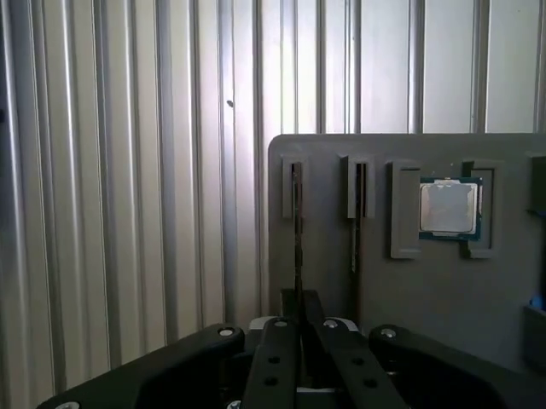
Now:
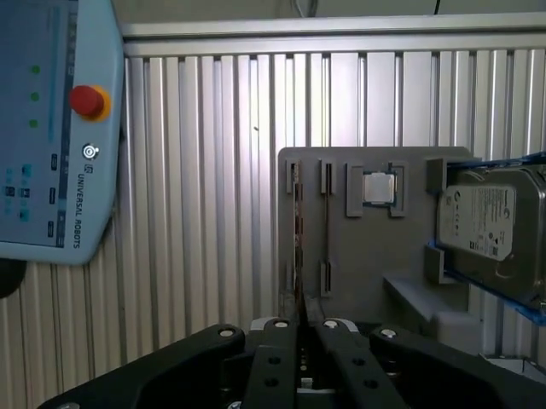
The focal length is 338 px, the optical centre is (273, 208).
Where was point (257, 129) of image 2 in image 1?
[231, 103]
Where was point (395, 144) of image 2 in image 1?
[472, 126]
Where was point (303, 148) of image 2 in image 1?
[312, 137]
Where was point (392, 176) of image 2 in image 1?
[473, 187]
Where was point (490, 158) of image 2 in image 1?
out of view
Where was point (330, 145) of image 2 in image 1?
[359, 130]
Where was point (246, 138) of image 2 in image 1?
[212, 119]
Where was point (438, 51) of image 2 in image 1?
out of view
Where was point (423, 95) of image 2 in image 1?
[525, 41]
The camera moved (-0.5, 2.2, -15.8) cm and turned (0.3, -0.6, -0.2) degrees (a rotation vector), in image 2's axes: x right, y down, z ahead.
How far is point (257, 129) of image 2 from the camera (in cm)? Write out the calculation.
In image 1: (231, 103)
Lens distortion: small
With the camera's turn undone = (231, 103) rotated by (-0.3, 0.6, 0.2) degrees = (235, 105)
Shift in y = 105 - 129 = -24 px
Pixels from centre = 105 - 208 = -103 px
Depth = (focal length * move down - pixels from centre * move ahead) / shift = (338 * 2.2 - (-103) * (-15.8)) / (-24) = (743.6 - 1627.4) / (-24) = -883.8 / (-24) = 36.8 cm
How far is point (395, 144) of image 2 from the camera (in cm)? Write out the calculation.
In image 1: (472, 126)
Lens distortion: small
With the camera's turn undone = (472, 126) rotated by (-0.3, 0.6, 0.2) degrees = (477, 128)
Shift in x = 477 - 395 = 82 px
Pixels from centre = 477 - 273 = 204 px
Depth = (focal length * move right - pixels from centre * move ahead) / shift = (338 * (-0.5) - 204 * (-15.8)) / 82 = (-169 - (-3223.2)) / 82 = 3054.2 / 82 = 37.2 cm
